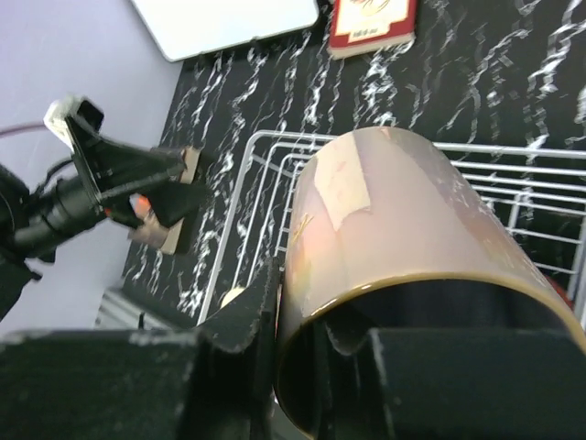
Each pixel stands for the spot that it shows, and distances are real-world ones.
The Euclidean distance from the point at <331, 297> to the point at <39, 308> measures 33 in.
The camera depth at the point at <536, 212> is 15 in.
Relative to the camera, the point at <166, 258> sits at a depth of 29 in.
